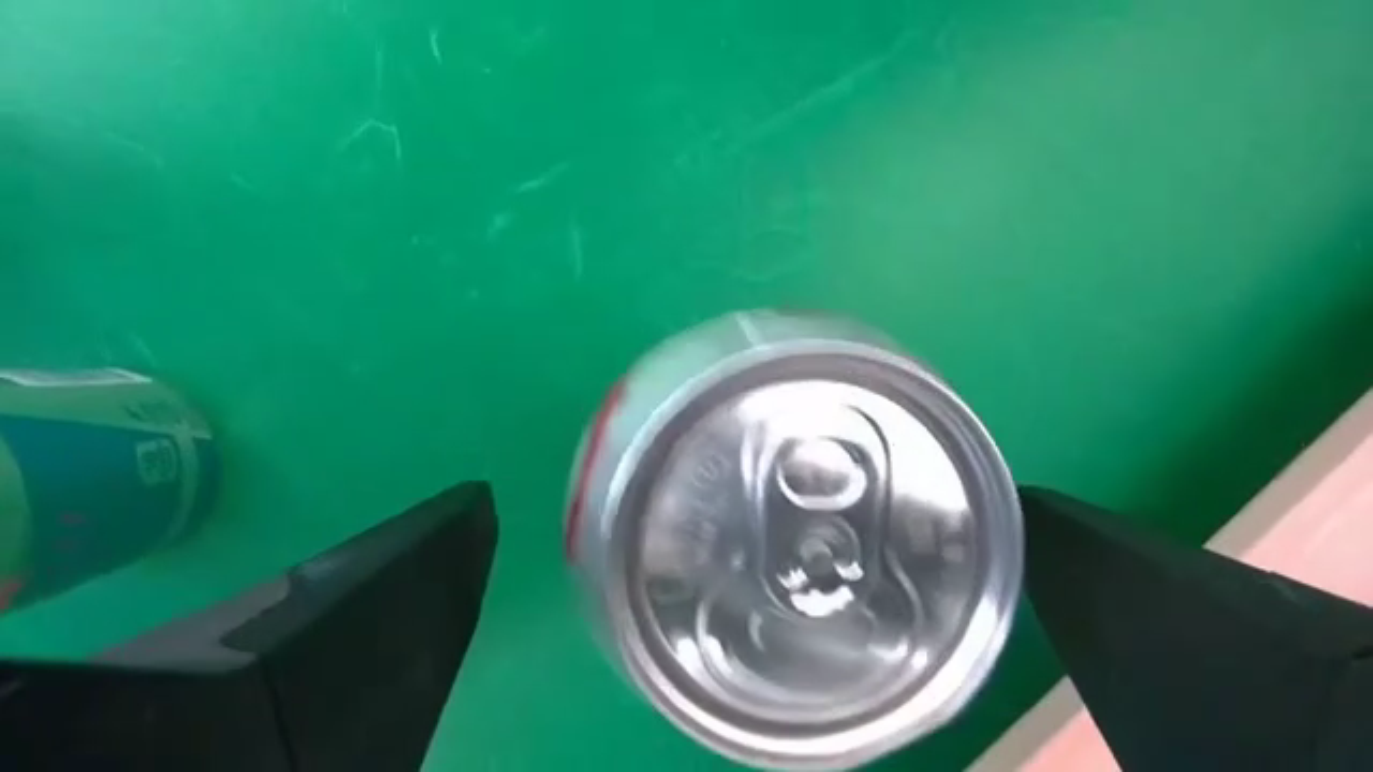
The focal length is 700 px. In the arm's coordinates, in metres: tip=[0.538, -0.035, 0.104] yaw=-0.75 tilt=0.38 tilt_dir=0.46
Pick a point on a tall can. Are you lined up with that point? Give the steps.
Tall can: pixel (108, 442)
Spot straight below the gripper: (756, 513)
Gap right in the image ~ -0.134 m
Gap up in the image ~ 0.009 m
Image right, in the arm's axes = (cos(yaw), sin(yaw)) = (cos(-0.75), sin(-0.75)) = (0.732, -0.682)
Image up, in the arm's axes = (-sin(yaw), cos(yaw)) = (0.682, 0.732)
Move = gap right * image right + gap up * image up = -0.134 * (0.732, -0.682) + 0.009 * (0.682, 0.732) = (-0.092, 0.098) m
Goal = tip + move = (0.538, -0.035) + (-0.092, 0.098) = (0.446, 0.063) m
Length of the move = sqrt((-0.092)**2 + 0.098**2) = 0.134 m
Lined up (within 0.02 m)? 0.134 >= 0.02, so no
